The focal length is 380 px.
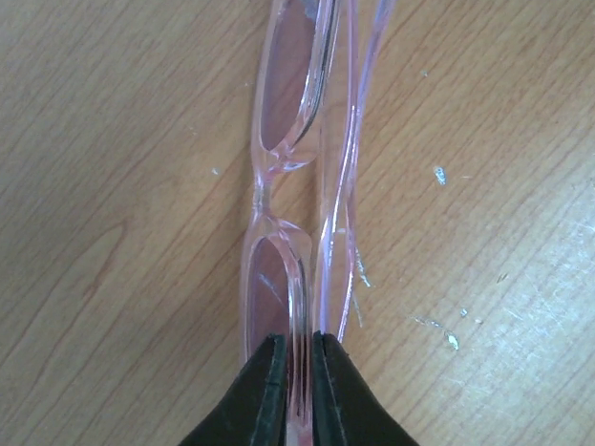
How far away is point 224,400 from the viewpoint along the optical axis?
0.063m

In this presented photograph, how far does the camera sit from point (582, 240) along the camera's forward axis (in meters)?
0.118

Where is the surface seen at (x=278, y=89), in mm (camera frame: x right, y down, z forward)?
(-7, -46, 128)

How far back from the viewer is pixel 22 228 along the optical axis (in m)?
0.136

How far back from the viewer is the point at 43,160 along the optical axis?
135mm

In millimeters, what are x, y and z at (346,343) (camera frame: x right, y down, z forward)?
(16, 40, 124)

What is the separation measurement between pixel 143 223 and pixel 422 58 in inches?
4.35

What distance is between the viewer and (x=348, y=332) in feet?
0.408

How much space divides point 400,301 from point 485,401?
4.2 cm

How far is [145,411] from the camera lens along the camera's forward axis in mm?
131

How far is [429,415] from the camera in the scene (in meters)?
0.122

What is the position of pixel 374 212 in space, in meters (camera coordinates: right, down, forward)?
(0.026, -0.003, 0.124)

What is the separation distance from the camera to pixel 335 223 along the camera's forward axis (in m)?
0.125

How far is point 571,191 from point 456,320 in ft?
0.180

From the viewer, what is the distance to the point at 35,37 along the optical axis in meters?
0.136

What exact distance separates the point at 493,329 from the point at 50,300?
0.154 metres

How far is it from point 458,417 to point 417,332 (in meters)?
0.030
